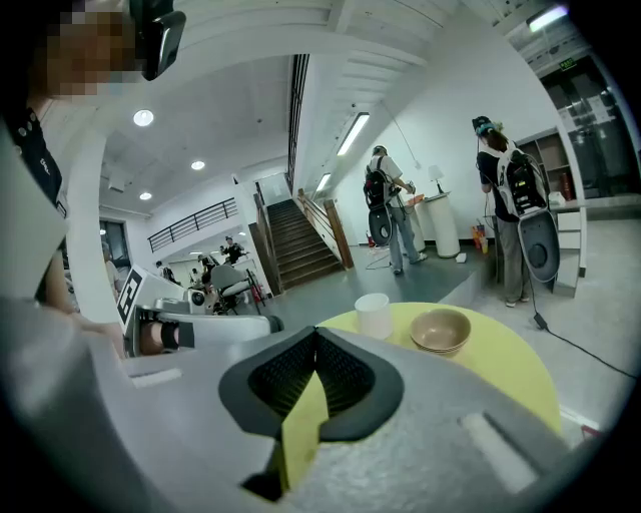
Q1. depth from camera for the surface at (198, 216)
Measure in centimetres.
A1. About 513.7 centimetres

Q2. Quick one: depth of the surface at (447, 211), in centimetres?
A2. About 135.2 centimetres

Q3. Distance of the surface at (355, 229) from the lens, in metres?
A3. About 4.479 metres

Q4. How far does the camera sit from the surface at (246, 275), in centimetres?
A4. About 173.8 centimetres

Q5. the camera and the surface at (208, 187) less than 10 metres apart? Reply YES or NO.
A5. YES

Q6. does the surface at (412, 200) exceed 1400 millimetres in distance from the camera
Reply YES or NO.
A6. YES

